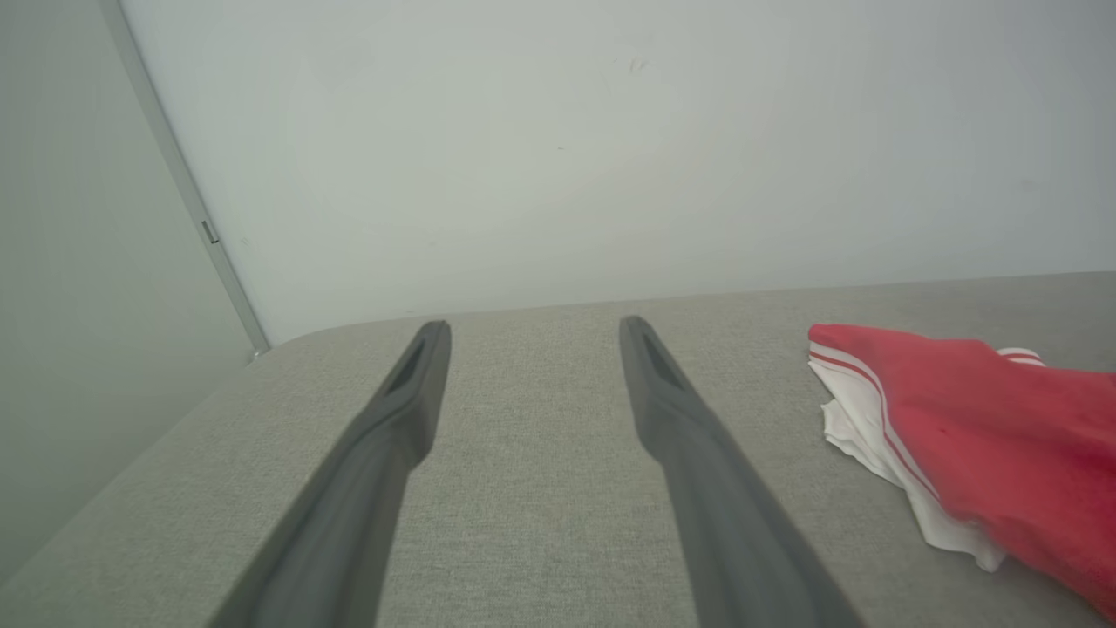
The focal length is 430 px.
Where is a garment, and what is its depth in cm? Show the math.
Location: (982, 428)
Edge pixels: (943, 548), (996, 351)
Apparent size = sqrt((996 - 943)**2 + (548 - 351)**2) = 204 px
Physical size ~ 10.1 cm
Distance = focal length * physical size / apparent size = 430 * 10.1 / 204 = 21.3 cm
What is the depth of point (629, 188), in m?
0.608
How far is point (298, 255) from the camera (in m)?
0.678
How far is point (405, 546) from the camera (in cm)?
23.3
